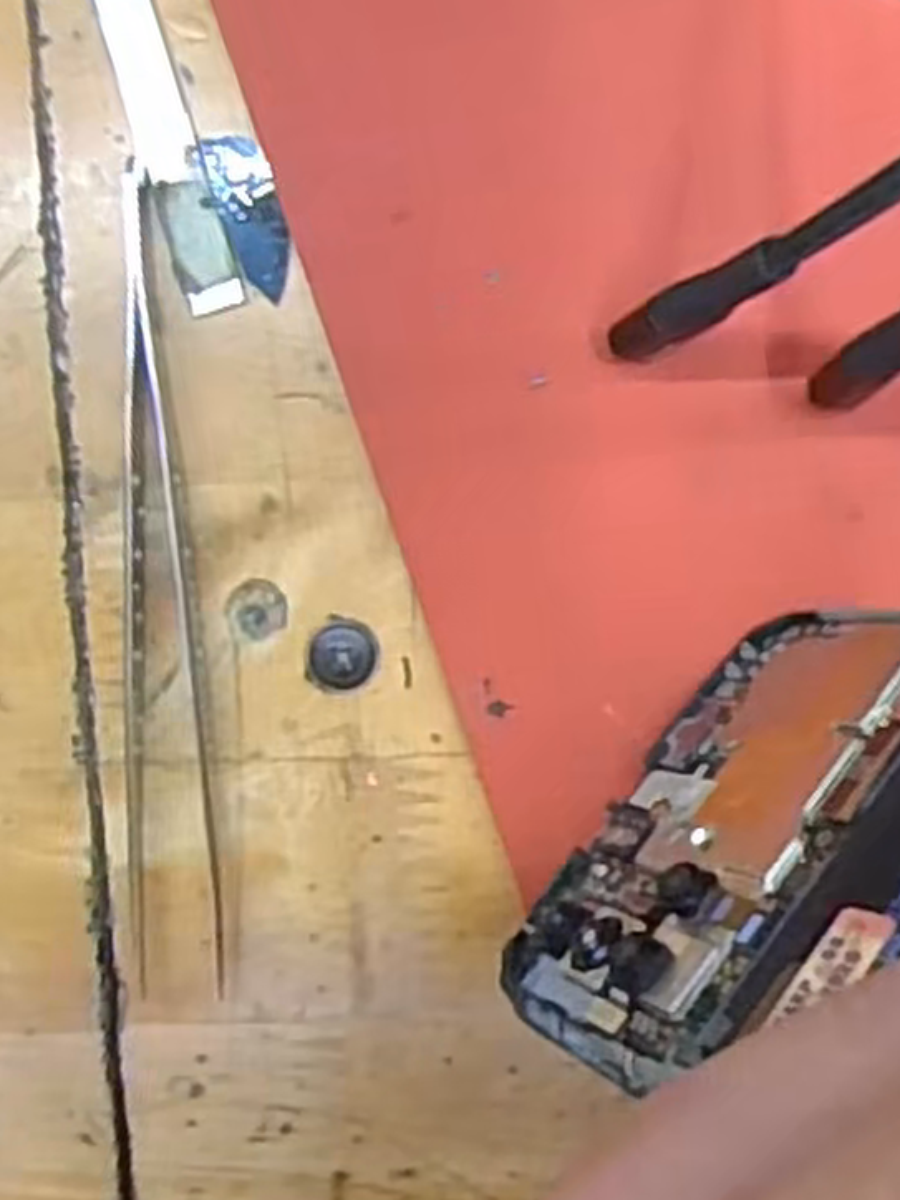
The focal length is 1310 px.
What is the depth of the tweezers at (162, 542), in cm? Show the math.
Edges: (141, 171), (188, 1006)
Physical size across the view: about 13.5 cm
Size in pixels = sqrt((188 - 141)^2 + (1006 - 171)^2) = 836 px
Distance = focal length * physical size / size in pixels = 1310 * 13.5 / 836 = 21.2 cm
